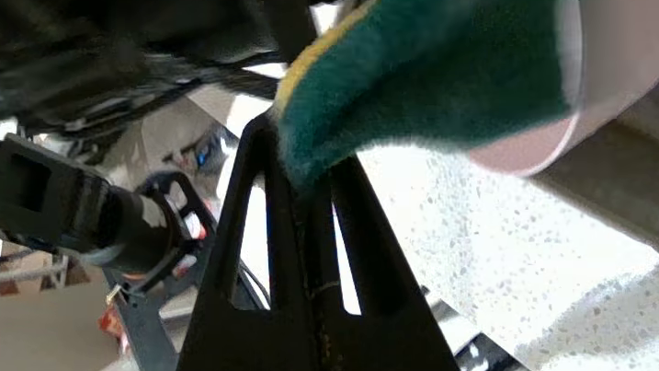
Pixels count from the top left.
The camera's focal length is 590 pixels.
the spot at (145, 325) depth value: 62.9 centimetres
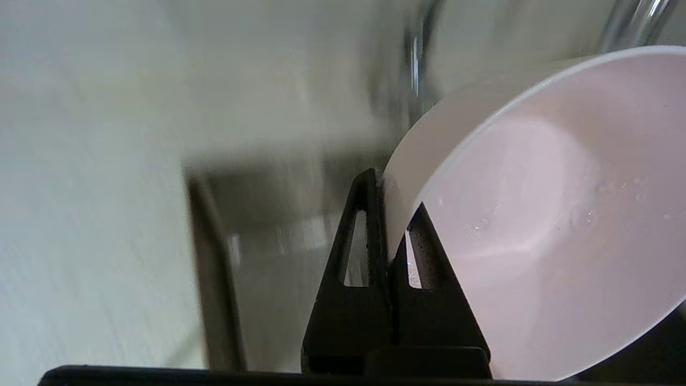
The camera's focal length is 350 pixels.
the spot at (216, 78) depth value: 44.2 centimetres
